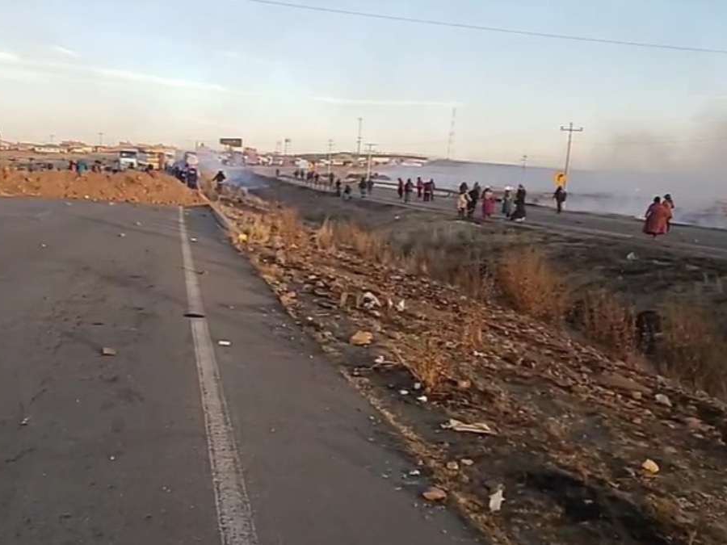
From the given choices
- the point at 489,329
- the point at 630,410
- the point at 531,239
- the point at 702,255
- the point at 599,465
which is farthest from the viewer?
the point at 531,239

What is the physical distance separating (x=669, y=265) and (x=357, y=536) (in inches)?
850

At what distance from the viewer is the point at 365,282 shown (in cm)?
1771

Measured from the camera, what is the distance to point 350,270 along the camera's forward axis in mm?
20111

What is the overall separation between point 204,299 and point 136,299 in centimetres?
93

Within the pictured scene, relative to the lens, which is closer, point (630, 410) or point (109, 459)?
point (109, 459)

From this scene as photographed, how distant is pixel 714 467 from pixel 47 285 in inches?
341

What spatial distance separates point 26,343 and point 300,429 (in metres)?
3.33

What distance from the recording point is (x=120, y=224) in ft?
81.5

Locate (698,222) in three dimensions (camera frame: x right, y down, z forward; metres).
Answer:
(20.93, -3.13, 55.87)

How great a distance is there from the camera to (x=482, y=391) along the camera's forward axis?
7.92 meters

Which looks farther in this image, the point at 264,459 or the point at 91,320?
the point at 91,320

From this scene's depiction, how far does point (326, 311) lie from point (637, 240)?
72.1 feet

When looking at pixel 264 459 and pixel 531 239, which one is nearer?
pixel 264 459

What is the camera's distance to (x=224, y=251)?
750 inches

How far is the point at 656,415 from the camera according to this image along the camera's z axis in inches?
334

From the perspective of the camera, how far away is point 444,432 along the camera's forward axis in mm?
6375

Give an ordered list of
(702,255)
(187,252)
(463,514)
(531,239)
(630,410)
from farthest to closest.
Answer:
(531,239), (702,255), (187,252), (630,410), (463,514)

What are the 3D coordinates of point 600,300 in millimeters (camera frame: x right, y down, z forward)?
(5322, 635, 19990)

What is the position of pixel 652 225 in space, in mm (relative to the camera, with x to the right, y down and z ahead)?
(10085, -1638, 31158)

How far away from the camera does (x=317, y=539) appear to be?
420 cm

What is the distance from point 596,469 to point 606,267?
20124 millimetres

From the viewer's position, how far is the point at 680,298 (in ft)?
67.7
